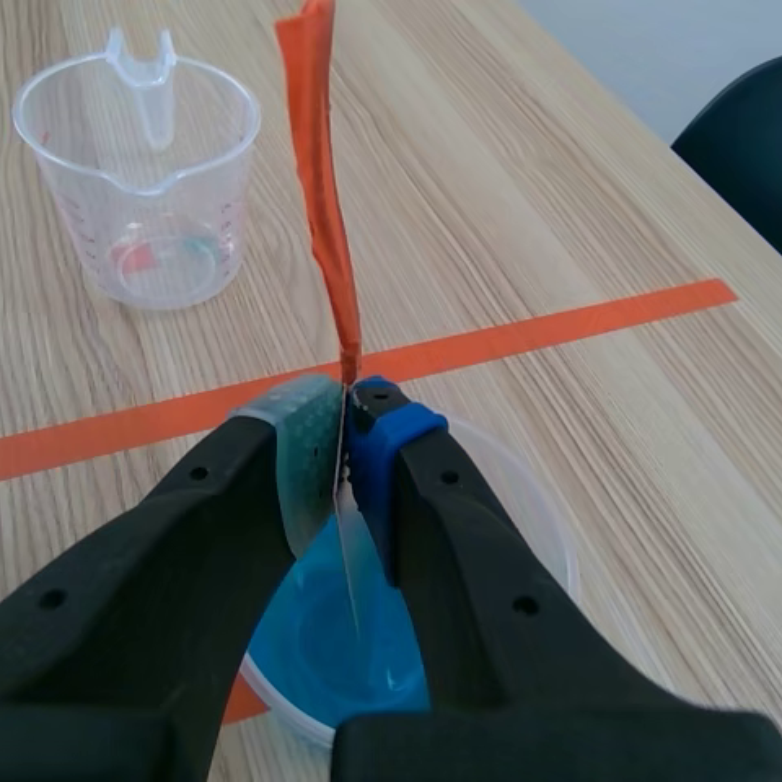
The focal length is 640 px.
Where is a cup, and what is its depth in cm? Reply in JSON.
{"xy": [142, 145], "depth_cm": 30.2}
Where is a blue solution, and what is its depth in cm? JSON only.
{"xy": [334, 672], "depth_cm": 20.8}
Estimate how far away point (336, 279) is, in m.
0.115
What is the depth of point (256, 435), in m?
0.097
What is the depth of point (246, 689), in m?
0.214
